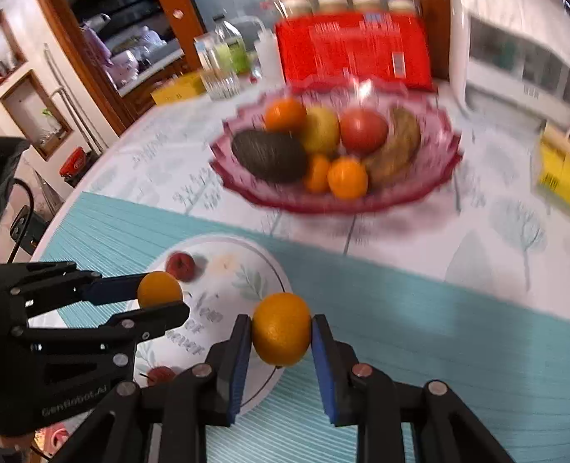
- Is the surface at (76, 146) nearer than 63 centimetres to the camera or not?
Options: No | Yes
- No
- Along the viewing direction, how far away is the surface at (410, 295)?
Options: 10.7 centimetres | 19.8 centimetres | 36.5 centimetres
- 19.8 centimetres
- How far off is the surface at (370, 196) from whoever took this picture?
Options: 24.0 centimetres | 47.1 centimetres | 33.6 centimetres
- 24.0 centimetres
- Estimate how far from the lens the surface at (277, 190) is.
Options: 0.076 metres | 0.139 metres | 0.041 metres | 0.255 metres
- 0.255 metres
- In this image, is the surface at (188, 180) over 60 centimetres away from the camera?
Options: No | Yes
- No
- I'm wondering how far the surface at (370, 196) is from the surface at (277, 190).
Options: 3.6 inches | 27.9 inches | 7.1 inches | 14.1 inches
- 3.6 inches
